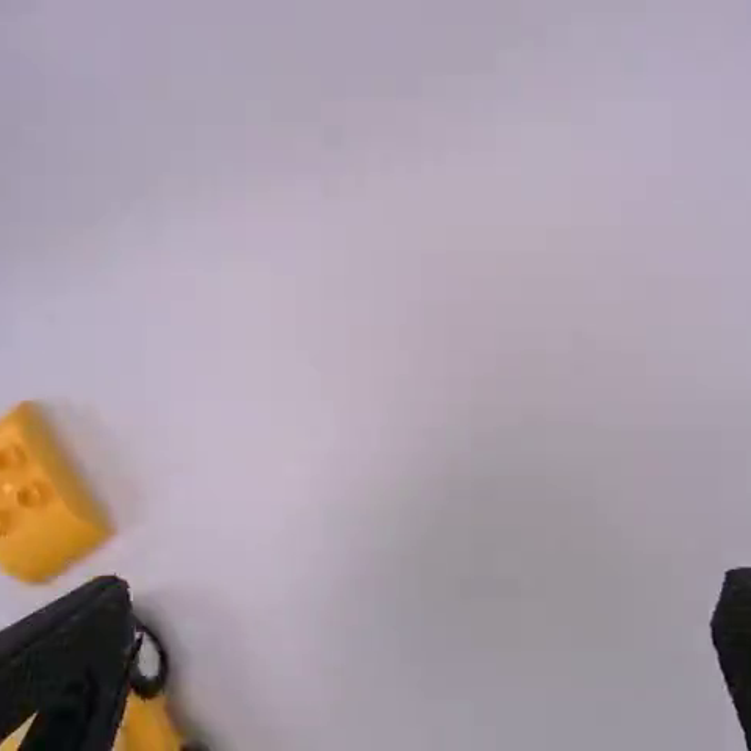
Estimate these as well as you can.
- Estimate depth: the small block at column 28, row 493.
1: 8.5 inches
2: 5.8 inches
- 1
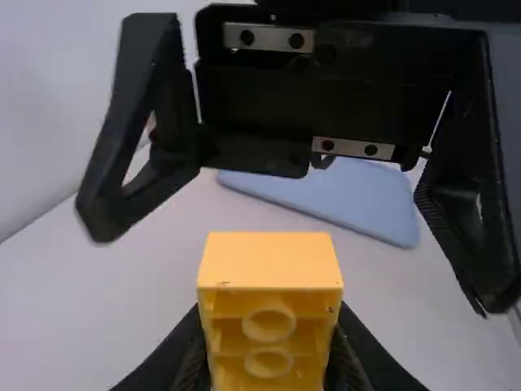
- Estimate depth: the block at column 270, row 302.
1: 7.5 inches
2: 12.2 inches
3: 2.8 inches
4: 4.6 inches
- 3
